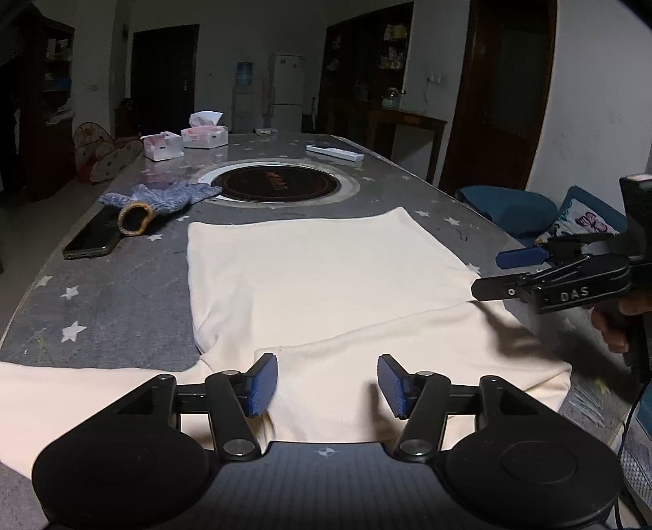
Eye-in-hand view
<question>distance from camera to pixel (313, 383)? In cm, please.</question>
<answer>Roughly 17.1 centimeters.</answer>
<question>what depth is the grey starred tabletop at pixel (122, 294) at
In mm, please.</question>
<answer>I'd estimate 231 millimeters.</answer>
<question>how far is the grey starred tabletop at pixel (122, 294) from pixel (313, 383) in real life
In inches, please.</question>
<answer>~7.7 inches</answer>
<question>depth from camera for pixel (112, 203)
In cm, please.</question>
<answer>It's about 33.9 centimeters away.</answer>
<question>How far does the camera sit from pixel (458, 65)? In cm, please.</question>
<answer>It's 186.2 centimeters away.</answer>
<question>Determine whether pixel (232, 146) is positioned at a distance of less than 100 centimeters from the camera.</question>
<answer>yep</answer>
